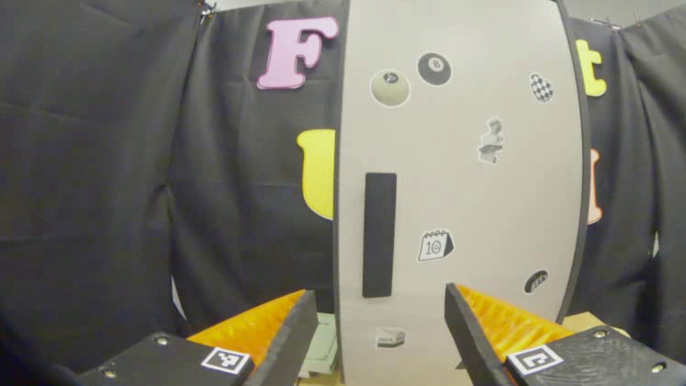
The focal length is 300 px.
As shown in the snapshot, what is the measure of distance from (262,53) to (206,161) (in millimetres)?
551

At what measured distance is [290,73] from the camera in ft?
3.429

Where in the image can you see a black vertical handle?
[379,233]

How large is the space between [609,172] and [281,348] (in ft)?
3.400

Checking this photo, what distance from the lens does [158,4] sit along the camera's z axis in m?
0.812

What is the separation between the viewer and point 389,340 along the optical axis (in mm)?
445

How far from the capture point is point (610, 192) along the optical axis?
0.656 meters

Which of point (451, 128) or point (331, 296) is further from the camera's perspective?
point (331, 296)

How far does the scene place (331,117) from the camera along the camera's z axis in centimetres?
98.8

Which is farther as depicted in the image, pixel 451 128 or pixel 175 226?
pixel 175 226

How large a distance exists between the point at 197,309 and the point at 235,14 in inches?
59.00

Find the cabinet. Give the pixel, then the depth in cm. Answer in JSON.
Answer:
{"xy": [465, 179], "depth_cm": 40.7}

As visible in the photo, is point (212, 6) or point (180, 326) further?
point (212, 6)

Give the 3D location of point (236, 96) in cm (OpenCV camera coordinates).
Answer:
(-43.6, -41.5, 105.5)

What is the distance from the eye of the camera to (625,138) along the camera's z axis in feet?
2.010

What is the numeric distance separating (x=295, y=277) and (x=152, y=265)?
556mm

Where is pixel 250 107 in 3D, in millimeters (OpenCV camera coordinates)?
(-361, -356, 1041)

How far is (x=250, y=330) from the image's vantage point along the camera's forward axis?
4.53 inches

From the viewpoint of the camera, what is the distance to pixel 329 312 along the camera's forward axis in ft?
3.227
